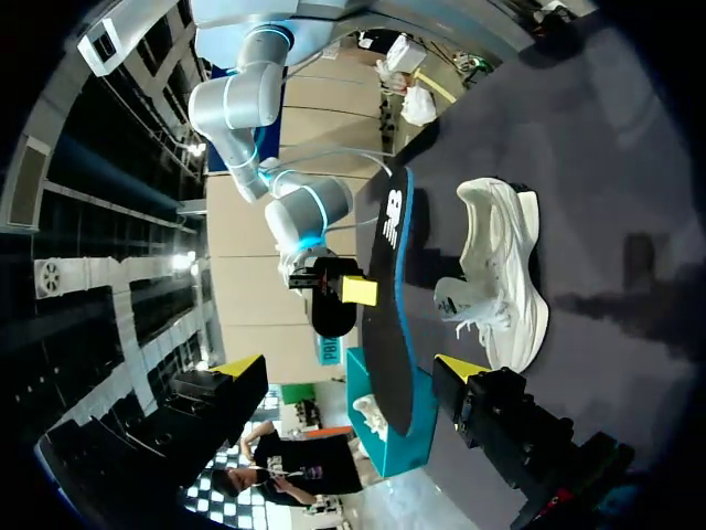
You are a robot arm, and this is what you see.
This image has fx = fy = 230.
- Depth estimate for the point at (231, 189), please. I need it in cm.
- 191.6 cm
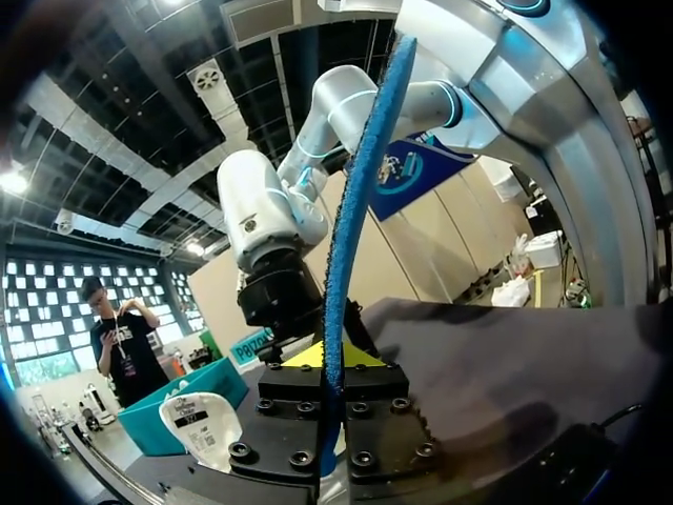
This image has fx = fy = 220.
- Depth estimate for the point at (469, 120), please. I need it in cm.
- 37.2 cm
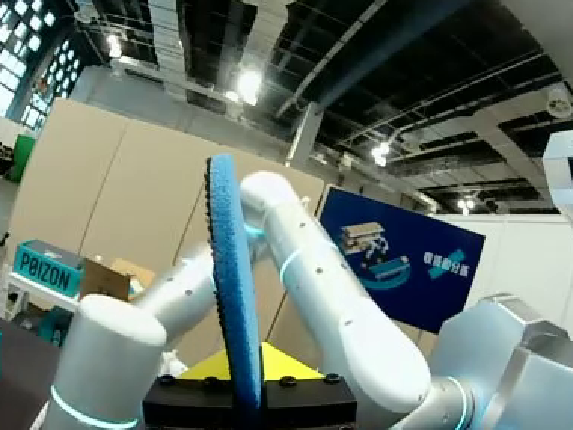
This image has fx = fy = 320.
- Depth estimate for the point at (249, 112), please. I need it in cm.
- 860.2 cm
